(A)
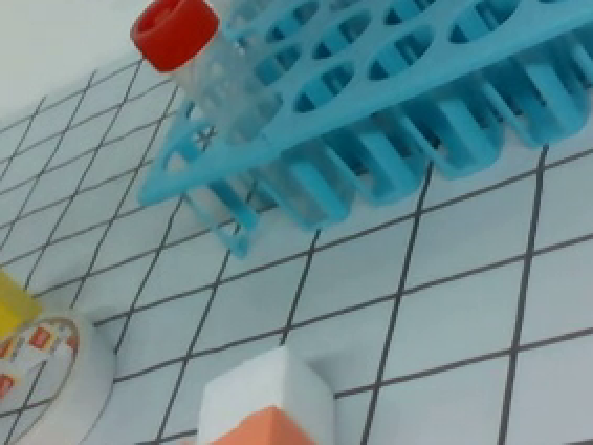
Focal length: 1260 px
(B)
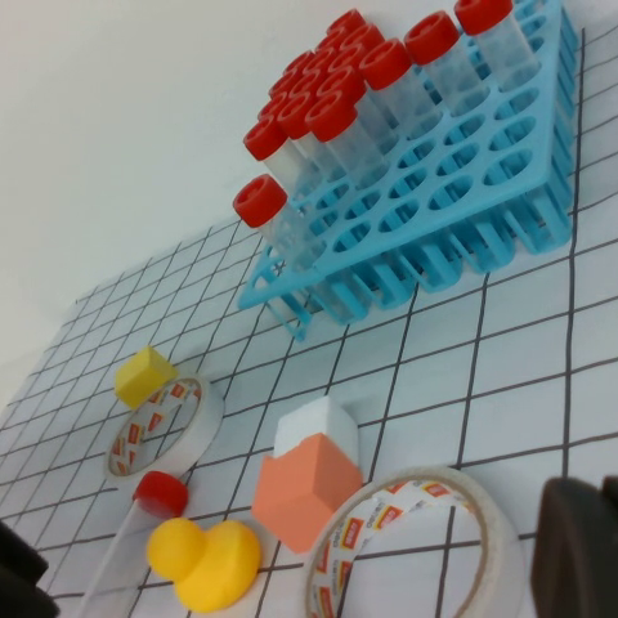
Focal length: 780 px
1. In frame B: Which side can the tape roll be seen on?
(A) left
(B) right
(B) right
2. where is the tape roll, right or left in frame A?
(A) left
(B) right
(A) left
